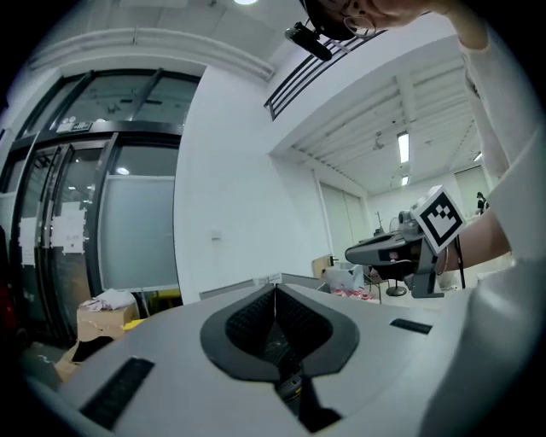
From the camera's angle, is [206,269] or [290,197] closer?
[206,269]

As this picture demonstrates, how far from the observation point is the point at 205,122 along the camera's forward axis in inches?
50.91

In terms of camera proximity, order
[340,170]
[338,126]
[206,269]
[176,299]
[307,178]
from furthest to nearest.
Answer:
1. [340,170]
2. [307,178]
3. [338,126]
4. [176,299]
5. [206,269]

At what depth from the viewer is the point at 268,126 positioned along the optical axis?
177.8cm

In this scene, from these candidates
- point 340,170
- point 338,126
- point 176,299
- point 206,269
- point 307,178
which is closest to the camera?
point 206,269

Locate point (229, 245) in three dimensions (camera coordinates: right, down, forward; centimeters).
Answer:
(-42.0, 25.4, 124.0)

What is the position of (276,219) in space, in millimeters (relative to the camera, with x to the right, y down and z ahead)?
(65, -5, 1662)

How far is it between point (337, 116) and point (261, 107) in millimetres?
1468

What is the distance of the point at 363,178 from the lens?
3.54m

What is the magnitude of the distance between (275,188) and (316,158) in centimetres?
141.4

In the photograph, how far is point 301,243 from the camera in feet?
6.04

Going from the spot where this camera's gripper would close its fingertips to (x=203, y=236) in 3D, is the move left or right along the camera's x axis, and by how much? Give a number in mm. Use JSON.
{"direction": "left", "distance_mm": 642}

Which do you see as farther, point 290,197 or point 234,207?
point 290,197

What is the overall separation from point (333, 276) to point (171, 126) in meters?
3.18

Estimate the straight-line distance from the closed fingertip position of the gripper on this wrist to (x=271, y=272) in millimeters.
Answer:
1453

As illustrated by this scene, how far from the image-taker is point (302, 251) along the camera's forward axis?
1817 mm

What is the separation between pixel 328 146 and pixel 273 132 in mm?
1098

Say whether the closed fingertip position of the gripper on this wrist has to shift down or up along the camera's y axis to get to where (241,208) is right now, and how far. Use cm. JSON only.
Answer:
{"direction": "up", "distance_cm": 18.1}

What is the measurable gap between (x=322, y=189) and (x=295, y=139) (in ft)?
5.16

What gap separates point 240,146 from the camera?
154.8 cm

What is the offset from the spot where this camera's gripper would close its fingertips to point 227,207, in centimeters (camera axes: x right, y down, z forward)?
(-47.4, -18.3, 119.1)

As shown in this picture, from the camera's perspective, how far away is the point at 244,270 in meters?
1.27

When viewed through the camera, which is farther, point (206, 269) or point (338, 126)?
point (338, 126)

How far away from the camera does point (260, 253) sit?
1.42 meters

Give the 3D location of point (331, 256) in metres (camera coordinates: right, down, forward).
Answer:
(1.056, 0.645, 2.111)

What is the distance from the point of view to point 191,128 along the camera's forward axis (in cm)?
117.7

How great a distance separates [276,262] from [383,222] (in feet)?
16.74
